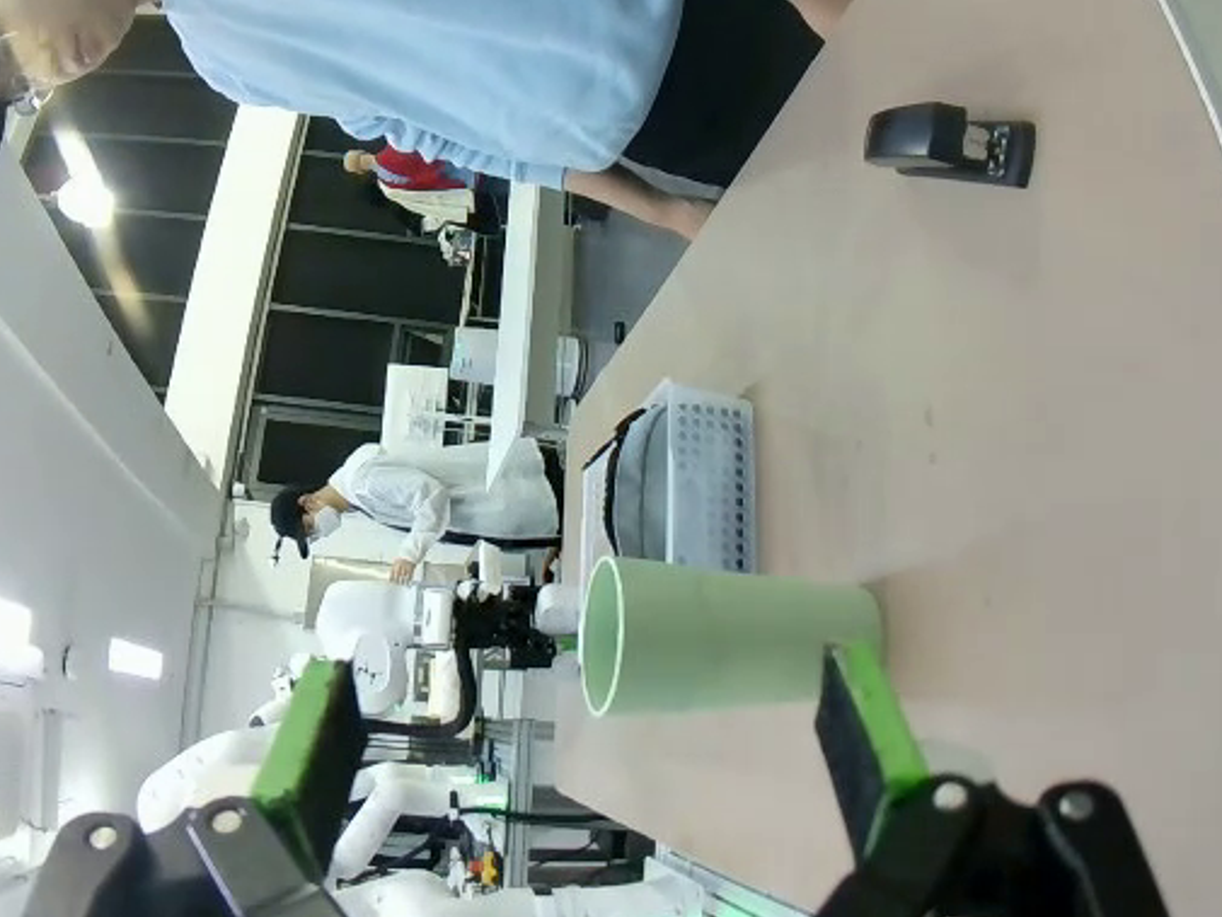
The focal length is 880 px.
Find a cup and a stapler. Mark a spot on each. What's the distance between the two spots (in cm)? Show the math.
Cup: at (722, 637), depth ≈ 43.1 cm
Stapler: at (947, 146), depth ≈ 36.0 cm
Difference across the image ≈ 25.4 cm
Depth difference = 43.1 - 36.0 = 7.1 cm
Total distance = sqrt(difference across the image^2 + depth difference^2) = sqrt(25.4^2 + 7.1^2) = 26.4 cm
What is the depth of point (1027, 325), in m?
0.364
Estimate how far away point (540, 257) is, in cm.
226.6
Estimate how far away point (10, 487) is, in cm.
276.4
